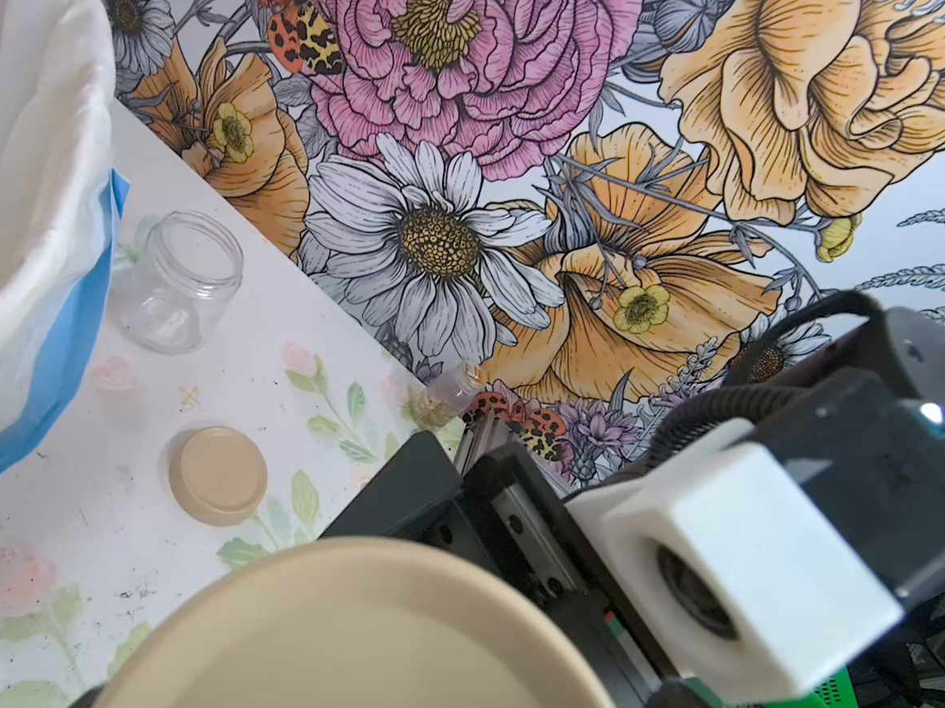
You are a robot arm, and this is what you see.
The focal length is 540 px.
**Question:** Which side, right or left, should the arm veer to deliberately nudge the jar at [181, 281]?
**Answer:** left

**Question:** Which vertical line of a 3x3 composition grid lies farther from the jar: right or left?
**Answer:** right

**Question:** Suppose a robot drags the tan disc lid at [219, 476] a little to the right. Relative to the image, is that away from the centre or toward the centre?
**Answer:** toward the centre

